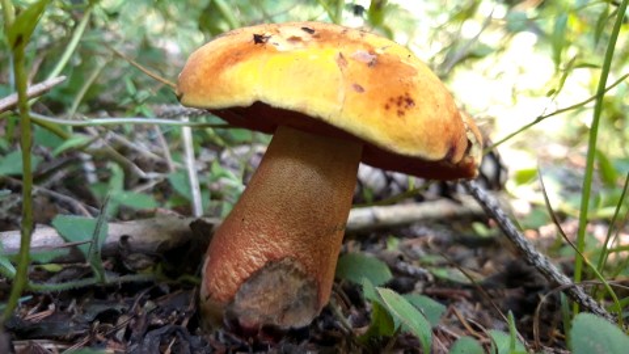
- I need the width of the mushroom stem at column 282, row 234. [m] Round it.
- 0.04 m
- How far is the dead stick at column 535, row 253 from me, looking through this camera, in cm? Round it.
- I'd estimate 29 cm.
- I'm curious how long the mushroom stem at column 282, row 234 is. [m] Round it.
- It's about 0.08 m long.
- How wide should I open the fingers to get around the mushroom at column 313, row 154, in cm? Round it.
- Around 11 cm across.
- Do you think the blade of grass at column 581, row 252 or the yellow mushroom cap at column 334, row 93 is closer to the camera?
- The yellow mushroom cap is closer.
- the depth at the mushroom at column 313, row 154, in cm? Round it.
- 26 cm.
